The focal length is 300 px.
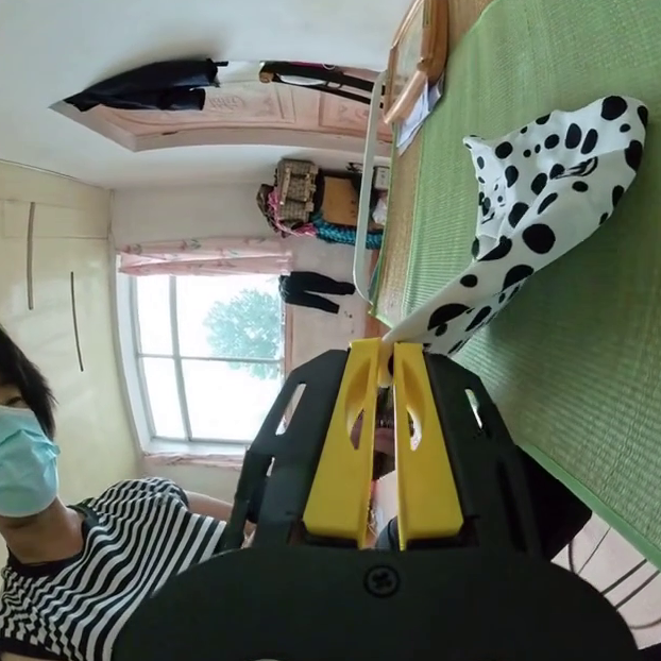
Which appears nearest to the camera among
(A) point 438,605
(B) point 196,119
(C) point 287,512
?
(A) point 438,605

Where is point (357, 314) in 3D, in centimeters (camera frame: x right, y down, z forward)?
(31.8, -20.0, 353.1)

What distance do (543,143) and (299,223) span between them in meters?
2.45

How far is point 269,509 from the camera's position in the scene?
0.06 metres

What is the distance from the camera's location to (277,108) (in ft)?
5.28

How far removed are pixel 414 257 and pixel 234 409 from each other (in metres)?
3.82

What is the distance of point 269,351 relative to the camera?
3.79 meters

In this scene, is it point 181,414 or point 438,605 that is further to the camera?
point 181,414

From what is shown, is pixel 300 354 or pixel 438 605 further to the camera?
pixel 300 354

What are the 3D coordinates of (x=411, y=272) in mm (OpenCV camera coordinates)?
(213, -157, 763)

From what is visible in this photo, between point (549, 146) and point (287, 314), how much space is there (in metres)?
3.38

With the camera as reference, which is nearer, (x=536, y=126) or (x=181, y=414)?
(x=536, y=126)

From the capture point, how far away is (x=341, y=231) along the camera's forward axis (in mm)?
2696

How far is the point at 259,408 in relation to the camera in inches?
156.32

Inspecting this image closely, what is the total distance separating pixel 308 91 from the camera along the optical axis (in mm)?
1368

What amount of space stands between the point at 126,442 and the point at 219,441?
141.3 centimetres

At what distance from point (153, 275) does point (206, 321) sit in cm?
86.9

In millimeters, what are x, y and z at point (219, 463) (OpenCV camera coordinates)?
(-1612, 1811, 3800)

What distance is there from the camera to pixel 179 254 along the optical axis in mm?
3139

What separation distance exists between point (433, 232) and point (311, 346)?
3073 mm

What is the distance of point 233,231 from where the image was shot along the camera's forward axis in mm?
3135

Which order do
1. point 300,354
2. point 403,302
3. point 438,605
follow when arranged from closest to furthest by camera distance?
1. point 438,605
2. point 403,302
3. point 300,354

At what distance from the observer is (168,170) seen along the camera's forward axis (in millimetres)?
2515
